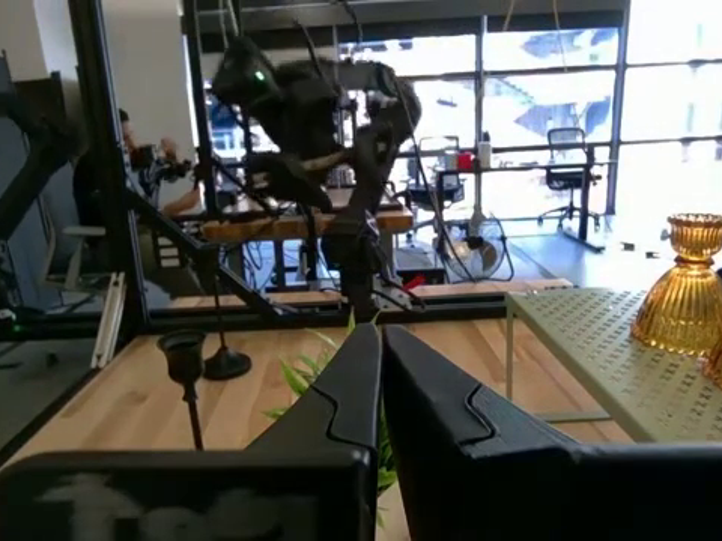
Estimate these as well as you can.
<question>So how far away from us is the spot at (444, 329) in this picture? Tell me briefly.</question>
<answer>Estimated at 74.4 centimeters.</answer>
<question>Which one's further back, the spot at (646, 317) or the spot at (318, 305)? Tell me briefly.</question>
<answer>That would be the spot at (318, 305).</answer>
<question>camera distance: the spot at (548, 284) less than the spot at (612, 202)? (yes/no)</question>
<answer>Yes</answer>
